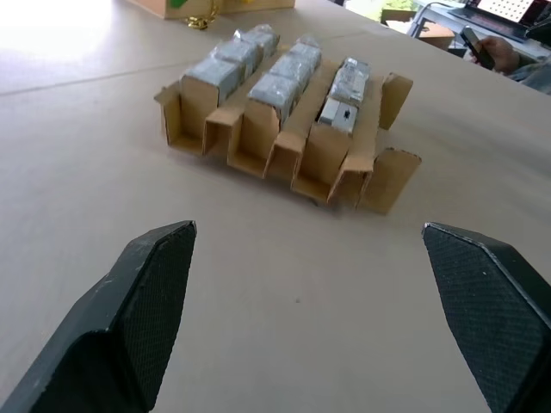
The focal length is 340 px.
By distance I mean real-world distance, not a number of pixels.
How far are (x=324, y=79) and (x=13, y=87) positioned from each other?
0.230 meters

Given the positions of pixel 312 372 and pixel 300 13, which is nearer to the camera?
pixel 312 372

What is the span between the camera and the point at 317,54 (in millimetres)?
300

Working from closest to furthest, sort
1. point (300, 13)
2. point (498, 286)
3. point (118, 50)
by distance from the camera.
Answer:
1. point (498, 286)
2. point (118, 50)
3. point (300, 13)

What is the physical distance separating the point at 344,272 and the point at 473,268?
0.098 meters

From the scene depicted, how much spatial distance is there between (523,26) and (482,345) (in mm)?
1749

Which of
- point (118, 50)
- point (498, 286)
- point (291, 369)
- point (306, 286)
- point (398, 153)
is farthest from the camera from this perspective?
point (118, 50)

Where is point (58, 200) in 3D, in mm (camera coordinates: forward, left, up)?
(164, 106, 4)

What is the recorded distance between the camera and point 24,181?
0.549ft

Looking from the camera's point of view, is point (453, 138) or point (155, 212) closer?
point (155, 212)

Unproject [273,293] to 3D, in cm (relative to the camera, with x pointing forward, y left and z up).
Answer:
(15.3, 0.1, -3.9)

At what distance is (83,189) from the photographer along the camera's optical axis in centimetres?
17.2

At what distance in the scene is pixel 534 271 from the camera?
0.067 m

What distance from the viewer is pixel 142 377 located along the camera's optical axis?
0.213 ft

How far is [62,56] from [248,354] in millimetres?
279

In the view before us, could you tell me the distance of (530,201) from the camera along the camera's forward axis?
273mm

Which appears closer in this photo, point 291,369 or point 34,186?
point 291,369

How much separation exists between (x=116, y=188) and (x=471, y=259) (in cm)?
16.6

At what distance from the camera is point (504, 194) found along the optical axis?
27.2 centimetres

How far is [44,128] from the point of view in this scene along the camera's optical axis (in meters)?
0.201

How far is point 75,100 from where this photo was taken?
0.230 m

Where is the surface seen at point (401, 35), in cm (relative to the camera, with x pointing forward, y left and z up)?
(60.8, -22.8, 31.3)

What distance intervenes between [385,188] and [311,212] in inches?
2.06
